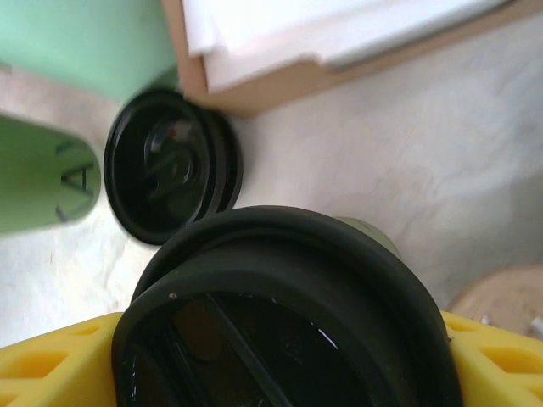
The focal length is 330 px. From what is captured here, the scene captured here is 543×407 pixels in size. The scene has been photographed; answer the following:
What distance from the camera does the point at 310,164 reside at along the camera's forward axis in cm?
19.1

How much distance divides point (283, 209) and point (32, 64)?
0.526 feet

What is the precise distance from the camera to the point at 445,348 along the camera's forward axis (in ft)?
0.224

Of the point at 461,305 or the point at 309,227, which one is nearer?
the point at 309,227

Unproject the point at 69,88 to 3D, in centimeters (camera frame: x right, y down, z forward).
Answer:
(-15.4, -9.1, 25.8)

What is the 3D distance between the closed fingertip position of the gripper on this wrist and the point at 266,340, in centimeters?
2.6

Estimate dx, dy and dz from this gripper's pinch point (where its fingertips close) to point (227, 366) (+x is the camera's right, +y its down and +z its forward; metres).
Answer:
(-0.011, 0.002, -0.017)

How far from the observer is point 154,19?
0.179 m

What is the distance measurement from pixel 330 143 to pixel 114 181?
0.136 meters

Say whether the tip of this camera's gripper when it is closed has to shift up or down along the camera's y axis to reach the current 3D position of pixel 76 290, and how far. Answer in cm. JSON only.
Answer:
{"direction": "down", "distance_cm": 3.4}

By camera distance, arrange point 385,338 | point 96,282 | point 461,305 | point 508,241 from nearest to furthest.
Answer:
point 385,338 < point 461,305 < point 508,241 < point 96,282

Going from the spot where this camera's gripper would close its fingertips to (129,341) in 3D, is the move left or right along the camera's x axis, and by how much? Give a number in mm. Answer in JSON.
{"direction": "left", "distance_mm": 34}

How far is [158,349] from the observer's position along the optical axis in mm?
79

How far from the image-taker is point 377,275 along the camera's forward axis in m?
0.071

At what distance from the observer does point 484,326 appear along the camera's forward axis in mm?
80

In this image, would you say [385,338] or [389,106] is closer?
[385,338]

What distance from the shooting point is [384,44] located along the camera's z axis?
147 millimetres

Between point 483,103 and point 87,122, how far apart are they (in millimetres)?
259

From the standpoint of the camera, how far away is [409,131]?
172 millimetres

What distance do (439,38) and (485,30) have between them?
2.4 centimetres

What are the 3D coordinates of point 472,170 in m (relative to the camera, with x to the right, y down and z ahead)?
(0.100, -0.017, 0.162)

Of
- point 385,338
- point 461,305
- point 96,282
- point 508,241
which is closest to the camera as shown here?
point 385,338

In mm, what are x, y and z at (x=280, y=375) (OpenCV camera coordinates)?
(3, 35, 68)

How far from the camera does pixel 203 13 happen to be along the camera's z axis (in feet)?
0.542

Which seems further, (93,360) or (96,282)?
(96,282)

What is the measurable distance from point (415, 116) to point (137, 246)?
19.8cm

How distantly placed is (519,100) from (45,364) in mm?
202
